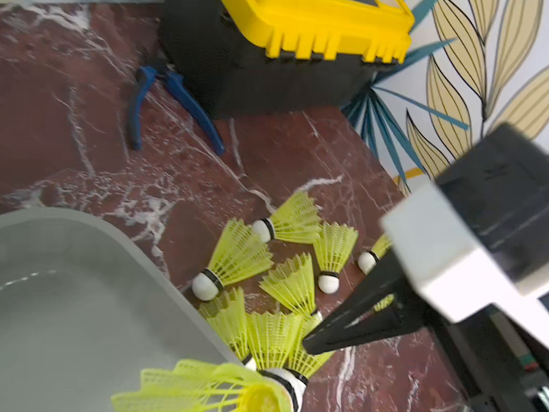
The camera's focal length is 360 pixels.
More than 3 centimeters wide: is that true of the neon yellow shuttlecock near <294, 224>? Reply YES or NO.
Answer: YES
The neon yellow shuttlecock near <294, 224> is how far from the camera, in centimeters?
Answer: 42.5 centimeters
